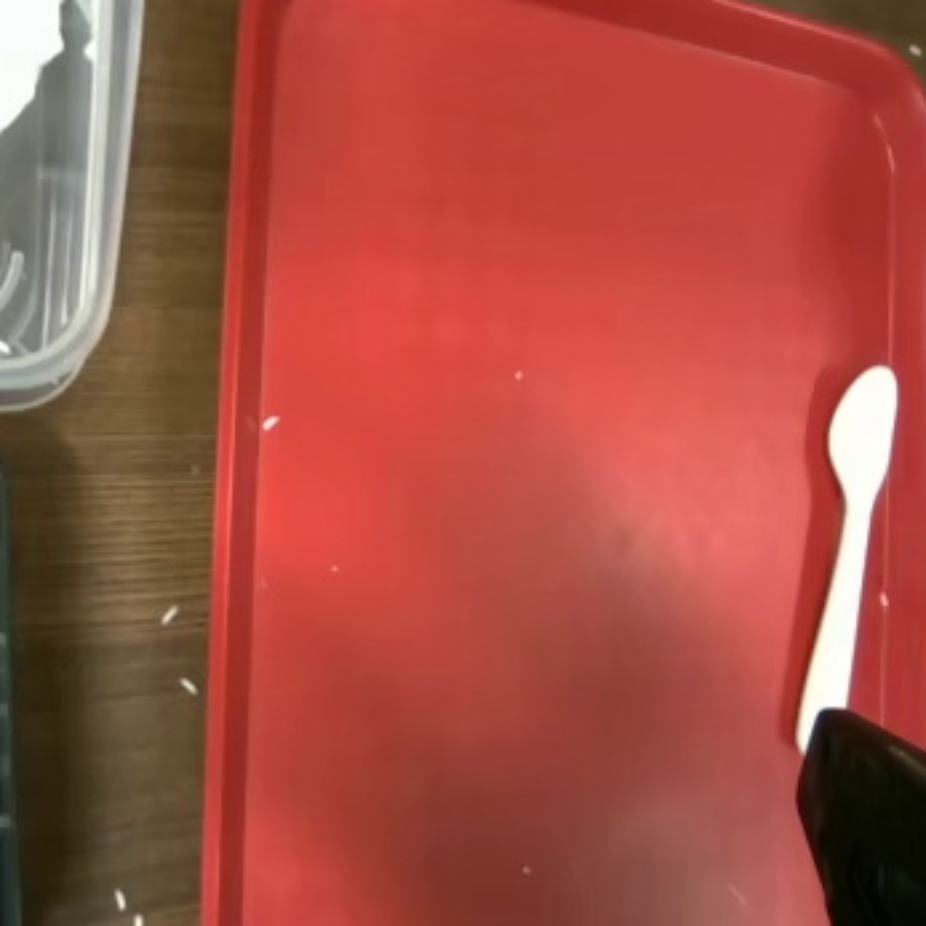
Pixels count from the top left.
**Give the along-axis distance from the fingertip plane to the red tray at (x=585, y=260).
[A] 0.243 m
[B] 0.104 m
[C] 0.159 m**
A

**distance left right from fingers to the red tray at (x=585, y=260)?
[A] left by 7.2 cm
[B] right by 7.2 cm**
B

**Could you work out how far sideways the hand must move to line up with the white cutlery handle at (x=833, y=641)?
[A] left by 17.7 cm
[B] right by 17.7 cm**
B

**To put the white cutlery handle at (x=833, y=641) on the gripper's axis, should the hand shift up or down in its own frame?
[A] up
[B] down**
B

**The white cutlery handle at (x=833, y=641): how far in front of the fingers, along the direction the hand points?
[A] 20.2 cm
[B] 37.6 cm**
A

